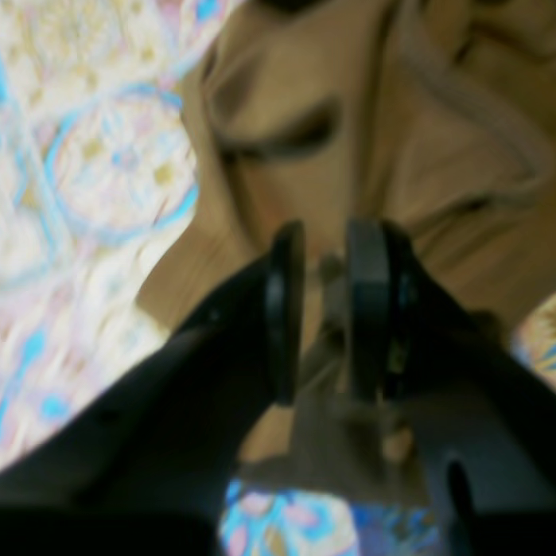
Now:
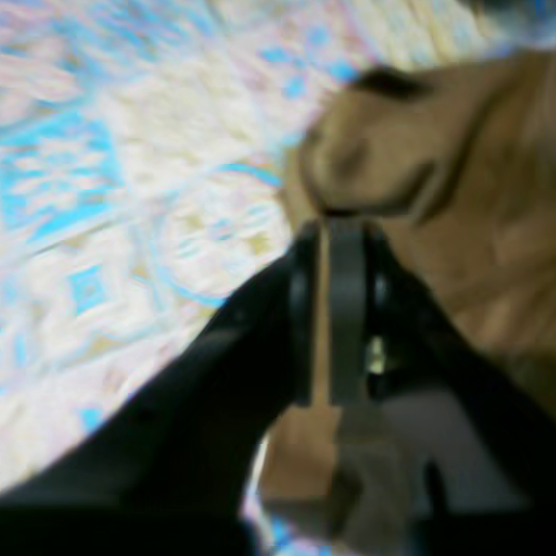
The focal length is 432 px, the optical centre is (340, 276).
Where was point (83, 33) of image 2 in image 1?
out of view
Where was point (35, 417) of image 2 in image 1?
out of view
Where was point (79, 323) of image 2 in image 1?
out of view
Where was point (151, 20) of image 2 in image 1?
out of view
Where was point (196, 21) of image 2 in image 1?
out of view
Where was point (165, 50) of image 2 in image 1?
out of view
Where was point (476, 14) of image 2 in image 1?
out of view
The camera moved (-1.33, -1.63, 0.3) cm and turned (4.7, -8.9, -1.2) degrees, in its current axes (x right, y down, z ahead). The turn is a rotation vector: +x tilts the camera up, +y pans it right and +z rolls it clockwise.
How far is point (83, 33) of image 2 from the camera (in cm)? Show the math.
Same point in image 1: out of view, so can't triangulate
Depth ~ 31.3 cm
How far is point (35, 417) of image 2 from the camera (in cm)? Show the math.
Same point in image 1: out of view, so can't triangulate
Depth ~ 23.6 cm
